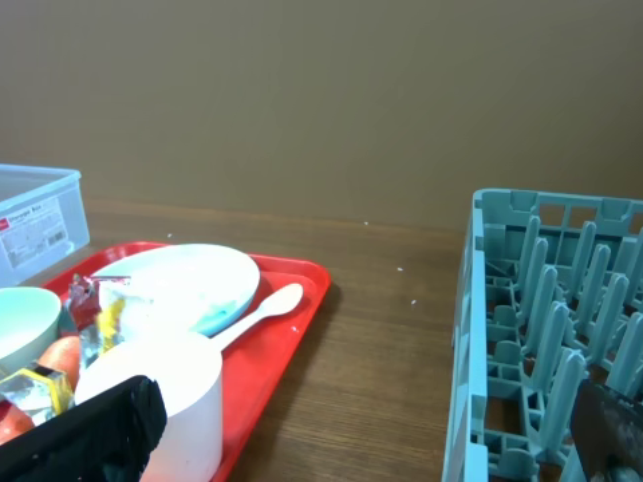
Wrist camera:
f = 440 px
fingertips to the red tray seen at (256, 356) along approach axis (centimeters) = 24
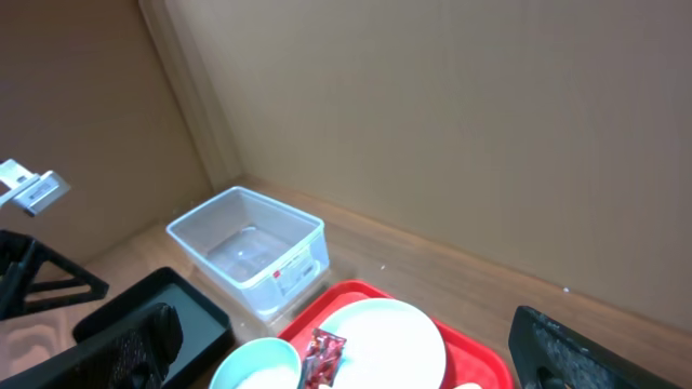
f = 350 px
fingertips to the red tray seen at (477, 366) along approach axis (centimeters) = 24
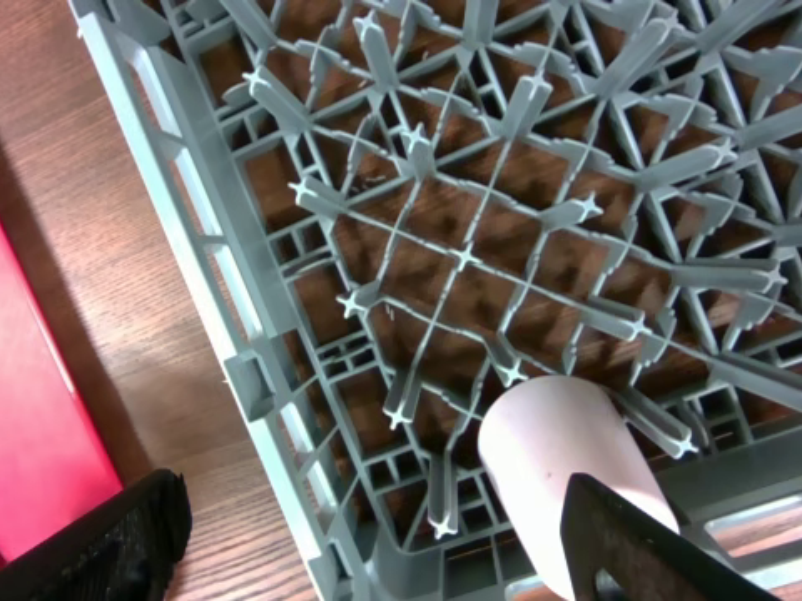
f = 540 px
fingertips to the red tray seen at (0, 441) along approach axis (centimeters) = 22
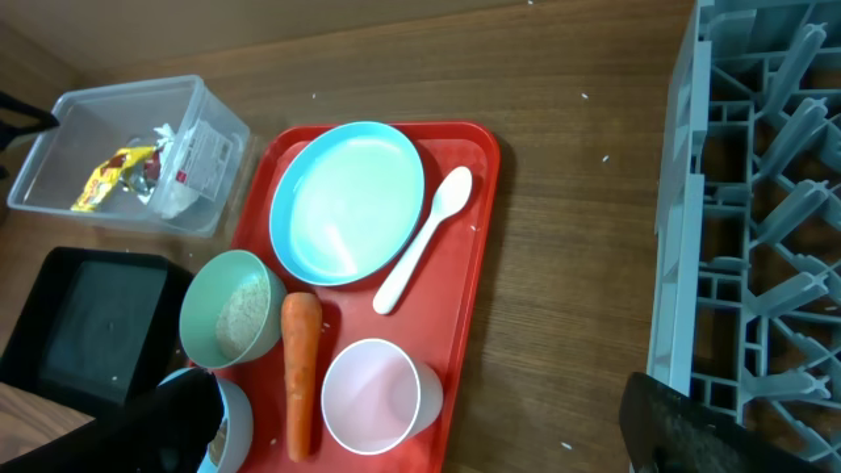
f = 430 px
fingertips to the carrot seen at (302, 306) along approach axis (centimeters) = 26
